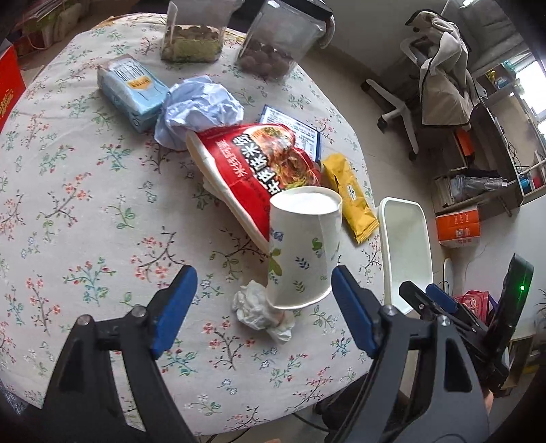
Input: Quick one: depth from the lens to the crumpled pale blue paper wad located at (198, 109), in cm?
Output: 14.1 cm.
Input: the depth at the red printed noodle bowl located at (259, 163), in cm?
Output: 16.7 cm.
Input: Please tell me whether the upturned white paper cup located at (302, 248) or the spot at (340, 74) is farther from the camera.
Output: The spot at (340, 74).
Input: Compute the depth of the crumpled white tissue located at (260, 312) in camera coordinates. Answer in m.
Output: 0.162 m.
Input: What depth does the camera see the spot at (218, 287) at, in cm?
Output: 18.6 cm.
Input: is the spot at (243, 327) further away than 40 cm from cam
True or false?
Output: False.
